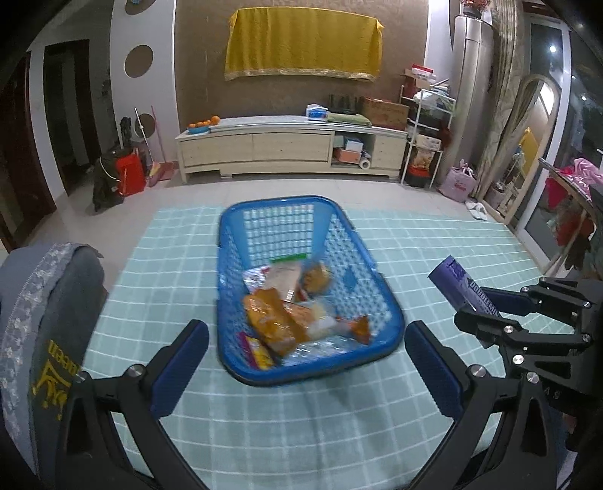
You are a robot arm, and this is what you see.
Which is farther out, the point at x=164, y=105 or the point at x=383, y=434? The point at x=164, y=105
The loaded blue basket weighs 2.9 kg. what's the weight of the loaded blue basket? The loaded blue basket weighs 2.9 kg.
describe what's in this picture A robot gripper holds a dark purple package beside a blue basket of packaged items on a light green checked cloth, with a long pale cabinet in the room behind.
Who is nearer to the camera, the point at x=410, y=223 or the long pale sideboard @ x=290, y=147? The point at x=410, y=223
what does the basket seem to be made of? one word Plastic
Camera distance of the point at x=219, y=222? 0.29 m
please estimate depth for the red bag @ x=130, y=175 1.34 m
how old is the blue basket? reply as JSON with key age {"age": "can't tell from the photo"}
